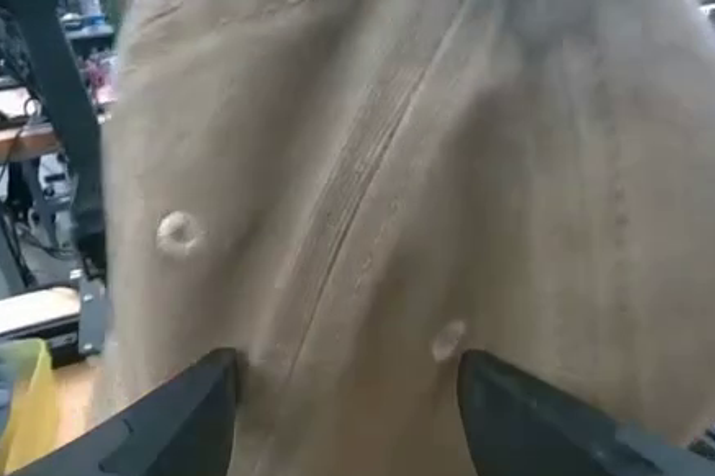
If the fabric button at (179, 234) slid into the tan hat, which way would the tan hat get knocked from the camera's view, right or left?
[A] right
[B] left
[A] right
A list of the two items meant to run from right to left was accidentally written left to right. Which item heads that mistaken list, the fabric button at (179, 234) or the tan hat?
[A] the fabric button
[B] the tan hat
[A] the fabric button
